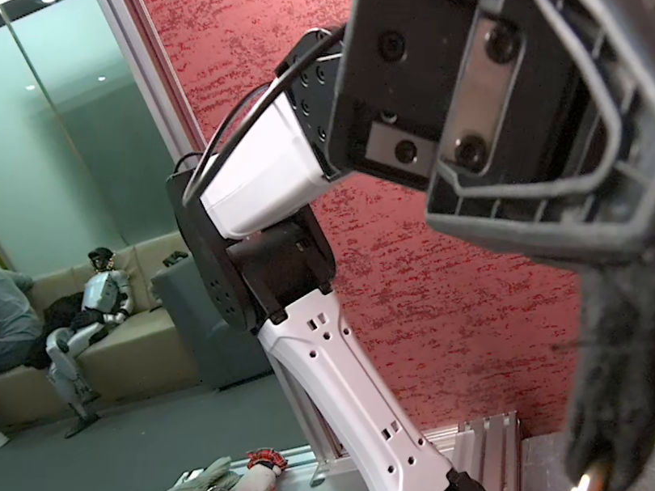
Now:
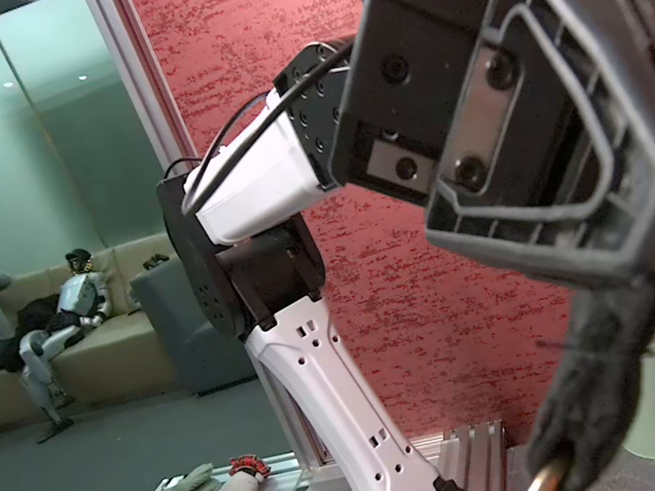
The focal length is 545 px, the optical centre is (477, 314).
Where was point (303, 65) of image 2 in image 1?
[302, 50]
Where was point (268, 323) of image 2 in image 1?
[278, 316]
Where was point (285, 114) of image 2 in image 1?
[284, 101]
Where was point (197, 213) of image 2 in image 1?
[204, 207]
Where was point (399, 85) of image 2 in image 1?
[396, 62]
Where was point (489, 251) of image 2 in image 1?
[491, 233]
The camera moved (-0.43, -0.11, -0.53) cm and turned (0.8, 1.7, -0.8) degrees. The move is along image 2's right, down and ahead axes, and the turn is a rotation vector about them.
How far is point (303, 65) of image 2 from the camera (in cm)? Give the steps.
Same point in image 1: (302, 50)
Lens distortion: small, but non-square pixels can throw off triangulation
Estimated depth ≈ 25.2 cm
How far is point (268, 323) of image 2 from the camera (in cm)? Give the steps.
Same point in image 1: (278, 316)
Lens distortion: small
With the camera's turn undone = (278, 316) rotated by (-0.8, -1.7, 0.8) degrees = (259, 321)
Parallax in x = 259 − 268 = -9 px, too small to triangulate
Estimated depth ≈ 42.9 cm
